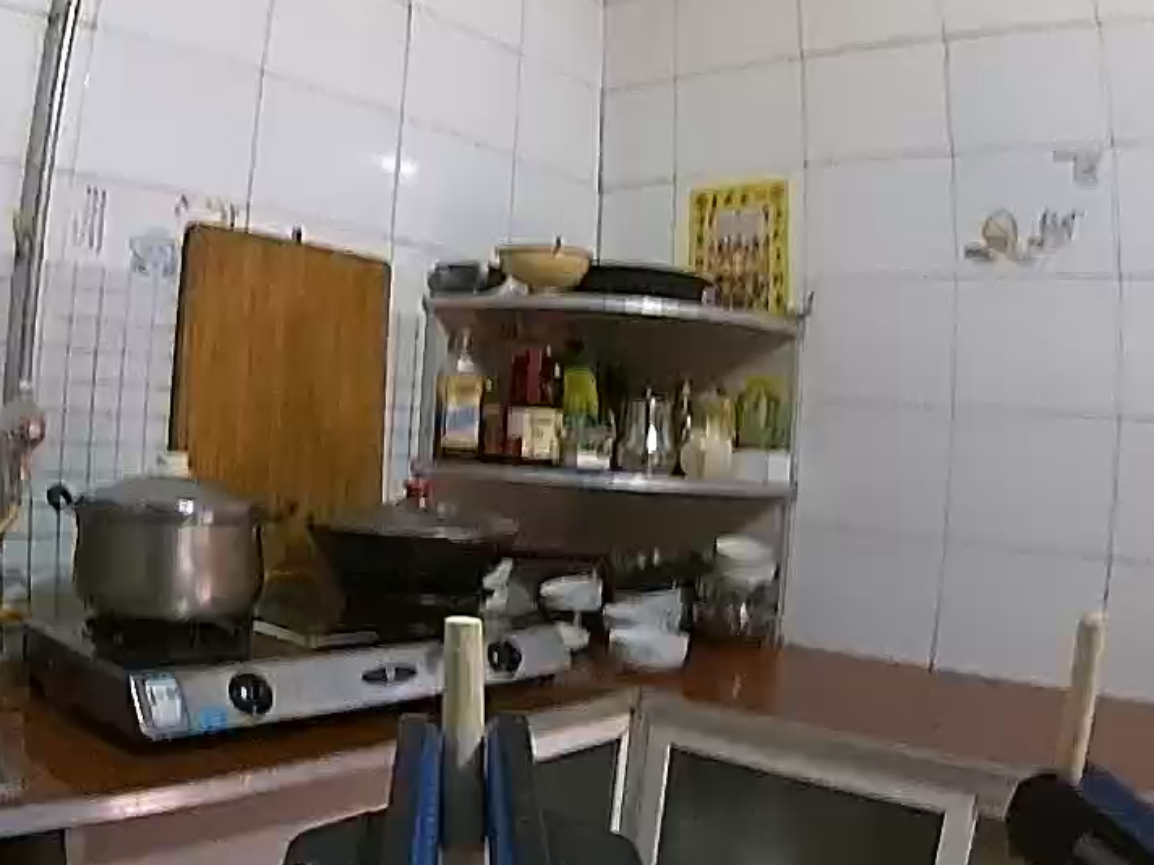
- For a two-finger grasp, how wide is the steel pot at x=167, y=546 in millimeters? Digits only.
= 233
